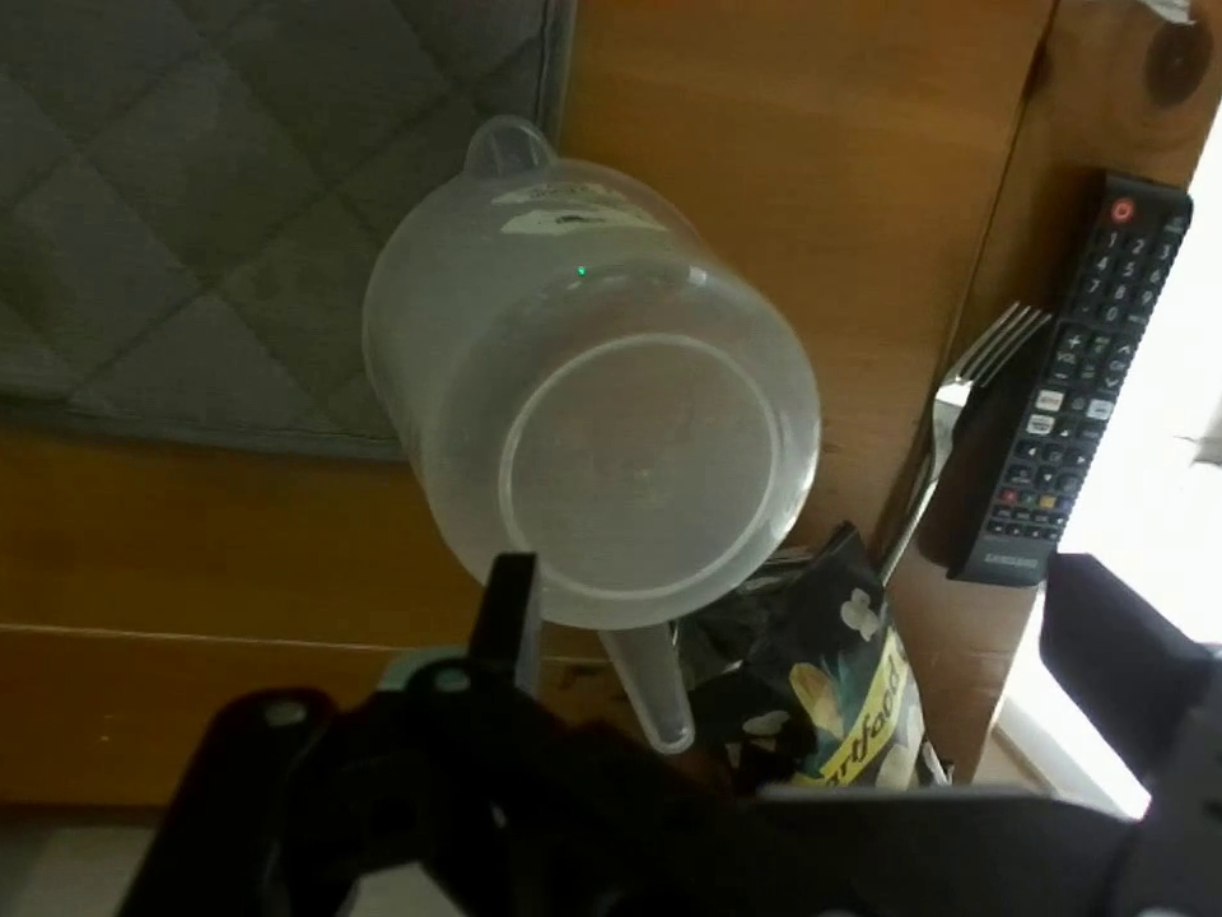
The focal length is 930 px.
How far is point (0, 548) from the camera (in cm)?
34.1
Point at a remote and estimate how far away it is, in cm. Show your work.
Location: (1142, 218)
Endpoints: (994, 584), (1154, 184)
Size in pixels = sqrt((1154 - 994)^2 + (584 - 184)^2) = 431 px
Actual size: about 16.7 cm
Depth = focal length * actual size / size in pixels = 930 * 16.7 / 431 = 36.0 cm
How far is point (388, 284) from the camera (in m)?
0.297
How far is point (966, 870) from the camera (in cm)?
8.6
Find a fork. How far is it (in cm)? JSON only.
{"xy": [973, 371], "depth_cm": 37.6}
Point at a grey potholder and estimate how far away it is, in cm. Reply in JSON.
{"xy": [163, 157], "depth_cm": 29.6}
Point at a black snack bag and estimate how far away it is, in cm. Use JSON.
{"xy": [808, 715], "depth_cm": 32.3}
